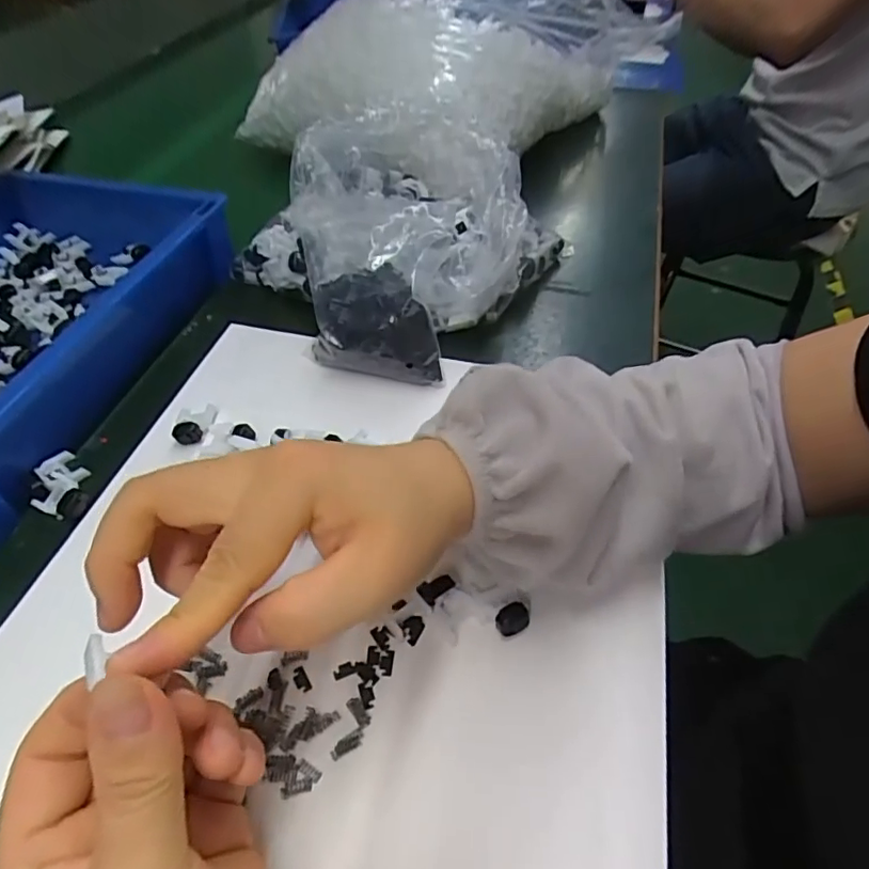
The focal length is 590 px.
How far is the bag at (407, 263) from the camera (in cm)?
43.7
